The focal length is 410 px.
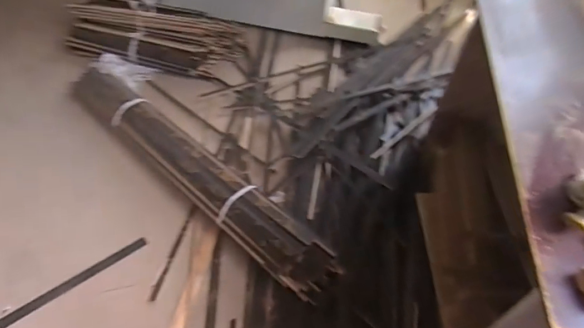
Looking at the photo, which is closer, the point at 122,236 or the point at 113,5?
the point at 122,236

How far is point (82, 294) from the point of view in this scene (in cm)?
151.5

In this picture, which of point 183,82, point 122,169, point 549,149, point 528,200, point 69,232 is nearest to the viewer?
point 528,200

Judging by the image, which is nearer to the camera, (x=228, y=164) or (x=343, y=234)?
(x=343, y=234)

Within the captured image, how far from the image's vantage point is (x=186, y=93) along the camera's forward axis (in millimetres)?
2114

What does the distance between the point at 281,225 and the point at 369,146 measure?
74.5 centimetres

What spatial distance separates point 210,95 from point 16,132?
35.82 inches

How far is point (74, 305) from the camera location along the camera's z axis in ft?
4.92

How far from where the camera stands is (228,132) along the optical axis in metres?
2.01

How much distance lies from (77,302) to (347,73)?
1.61 metres

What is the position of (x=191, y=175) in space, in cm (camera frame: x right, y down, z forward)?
(-39.9, 4.7, 161.2)

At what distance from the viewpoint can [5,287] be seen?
1.42 meters

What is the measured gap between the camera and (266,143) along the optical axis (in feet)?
6.38

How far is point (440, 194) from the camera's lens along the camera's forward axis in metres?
1.56

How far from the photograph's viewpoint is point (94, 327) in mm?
1494

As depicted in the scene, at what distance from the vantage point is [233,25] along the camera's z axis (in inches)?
85.40

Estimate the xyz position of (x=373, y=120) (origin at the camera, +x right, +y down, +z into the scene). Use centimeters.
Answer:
(38.8, -20.5, 193.0)

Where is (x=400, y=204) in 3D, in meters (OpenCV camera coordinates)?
(0.487, 0.184, 1.826)

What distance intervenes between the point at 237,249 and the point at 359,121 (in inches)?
32.32

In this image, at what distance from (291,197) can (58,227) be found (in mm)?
929

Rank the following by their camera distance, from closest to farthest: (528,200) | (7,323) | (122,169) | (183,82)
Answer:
1. (528,200)
2. (7,323)
3. (122,169)
4. (183,82)

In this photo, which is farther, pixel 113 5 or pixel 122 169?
pixel 113 5

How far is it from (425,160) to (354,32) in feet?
3.18
